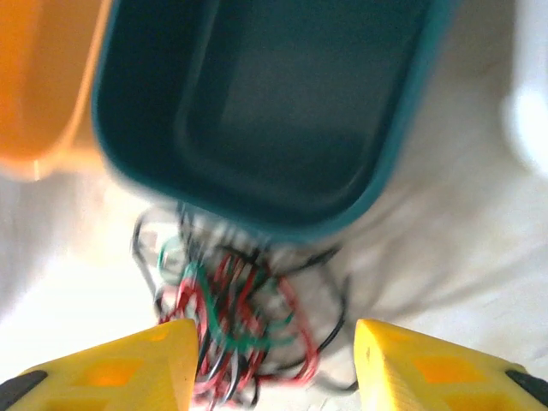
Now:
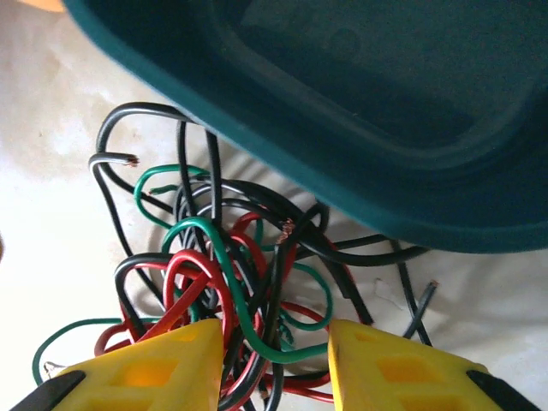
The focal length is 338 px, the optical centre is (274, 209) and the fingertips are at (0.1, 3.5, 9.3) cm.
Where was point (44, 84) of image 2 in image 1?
[94, 212]
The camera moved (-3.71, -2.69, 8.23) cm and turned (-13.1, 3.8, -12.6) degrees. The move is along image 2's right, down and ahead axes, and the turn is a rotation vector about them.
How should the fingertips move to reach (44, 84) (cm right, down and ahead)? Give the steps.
In image 1: (94, 212)
Lens distortion: small
Corrected for the turn = (94, 212) rotated by (13.1, -3.8, 12.6) degrees = (69, 87)
Disparity in x = 69 − 44 = 25 px
Pixels from centre = 69 − 274 = -205 px
Depth = (focal length × move right − pixels from centre × move ahead) / disparity = (338 × (-3.71) − (-205) × 8.23) / 25 = (-1253.98 − (-1687.15)) / 25 = 433.17 / 25 = 17.3 cm
Right of the camera ≈ -11.9 cm
Down from the camera ≈ -6.5 cm
Offset = (right, down, depth) − fingertips = (-11.9, -6.5, 17.3) − (0.1, 3.5, 9.3) = (-12.0, -10.0, 8.0) cm
Between the fingers? no
